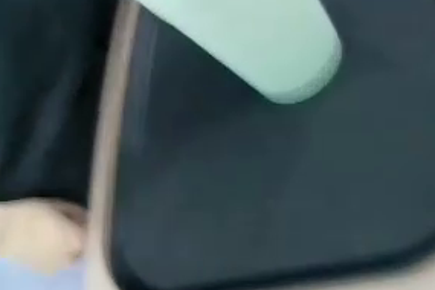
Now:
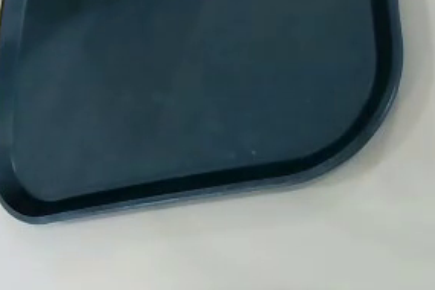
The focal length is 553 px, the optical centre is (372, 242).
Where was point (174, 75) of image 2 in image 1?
[282, 185]
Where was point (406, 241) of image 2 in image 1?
out of view
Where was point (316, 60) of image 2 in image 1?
[405, 172]
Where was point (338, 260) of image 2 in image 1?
out of view
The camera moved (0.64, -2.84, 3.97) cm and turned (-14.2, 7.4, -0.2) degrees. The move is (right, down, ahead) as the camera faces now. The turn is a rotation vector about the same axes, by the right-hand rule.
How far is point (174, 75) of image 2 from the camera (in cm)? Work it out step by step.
Match in image 1: (282, 185)
Lens distortion: too large to triangulate
Estimated depth ≈ 27.1 cm
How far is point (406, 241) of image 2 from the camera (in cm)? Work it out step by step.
Match in image 1: out of view, so can't triangulate
Estimated depth ≈ 24.4 cm
